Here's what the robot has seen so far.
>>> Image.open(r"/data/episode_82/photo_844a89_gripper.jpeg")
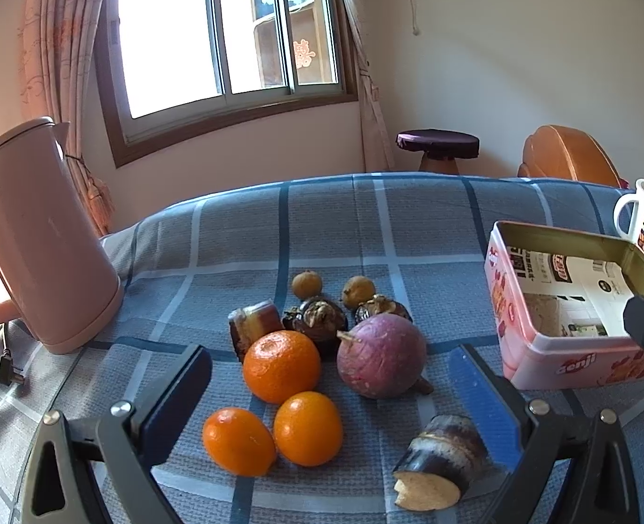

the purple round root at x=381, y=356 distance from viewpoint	13cm
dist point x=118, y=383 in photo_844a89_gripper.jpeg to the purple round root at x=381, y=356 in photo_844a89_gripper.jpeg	20cm
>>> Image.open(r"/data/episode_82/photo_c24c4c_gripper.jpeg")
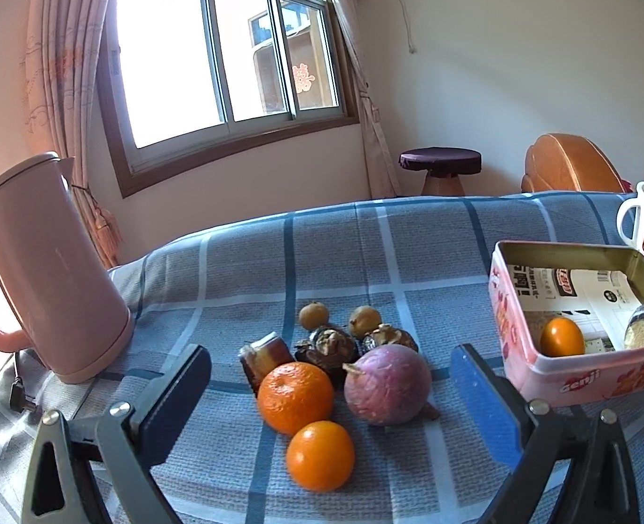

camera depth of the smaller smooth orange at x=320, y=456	12cm
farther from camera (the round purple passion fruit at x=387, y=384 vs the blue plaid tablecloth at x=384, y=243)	the blue plaid tablecloth
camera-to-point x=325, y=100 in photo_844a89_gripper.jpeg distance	169cm
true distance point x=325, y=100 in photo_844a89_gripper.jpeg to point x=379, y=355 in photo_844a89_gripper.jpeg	191cm
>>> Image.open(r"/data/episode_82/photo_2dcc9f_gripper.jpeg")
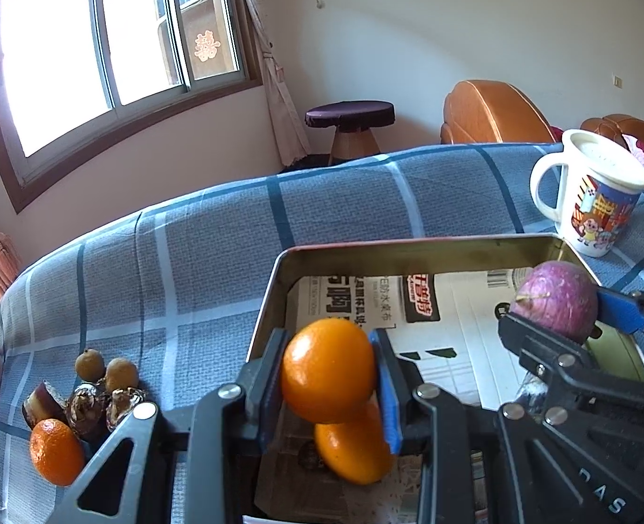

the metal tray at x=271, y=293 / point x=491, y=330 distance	14cm
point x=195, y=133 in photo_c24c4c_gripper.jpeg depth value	109cm
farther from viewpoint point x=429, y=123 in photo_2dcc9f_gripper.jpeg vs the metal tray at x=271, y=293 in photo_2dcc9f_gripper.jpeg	point x=429, y=123 in photo_2dcc9f_gripper.jpeg
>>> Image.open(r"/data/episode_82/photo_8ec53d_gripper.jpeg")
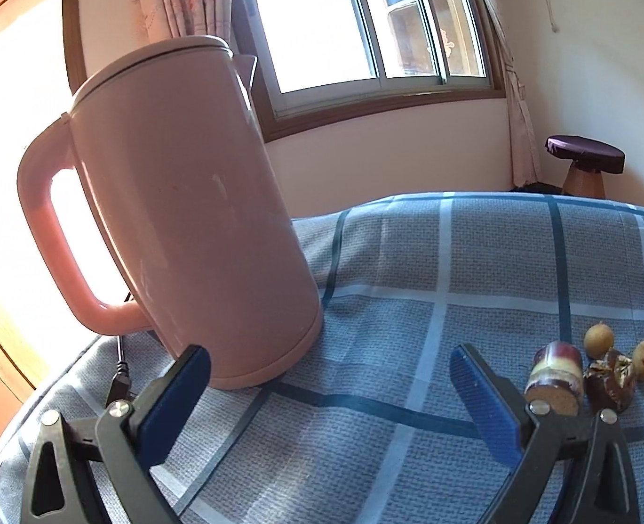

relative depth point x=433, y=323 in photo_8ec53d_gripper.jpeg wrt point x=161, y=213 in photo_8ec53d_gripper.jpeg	6cm
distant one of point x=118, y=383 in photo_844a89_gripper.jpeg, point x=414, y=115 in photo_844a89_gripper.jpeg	point x=414, y=115 in photo_844a89_gripper.jpeg
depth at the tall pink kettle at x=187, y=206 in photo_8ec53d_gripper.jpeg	14cm
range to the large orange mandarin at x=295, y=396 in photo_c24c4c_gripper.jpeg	15cm
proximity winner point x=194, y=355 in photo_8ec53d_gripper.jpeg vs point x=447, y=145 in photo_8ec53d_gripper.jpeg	point x=194, y=355 in photo_8ec53d_gripper.jpeg
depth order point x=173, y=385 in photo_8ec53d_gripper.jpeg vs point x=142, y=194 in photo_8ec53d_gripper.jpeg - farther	point x=142, y=194 in photo_8ec53d_gripper.jpeg
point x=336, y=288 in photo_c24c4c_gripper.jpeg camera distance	28cm
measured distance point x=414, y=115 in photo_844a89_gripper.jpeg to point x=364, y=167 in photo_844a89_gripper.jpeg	65cm
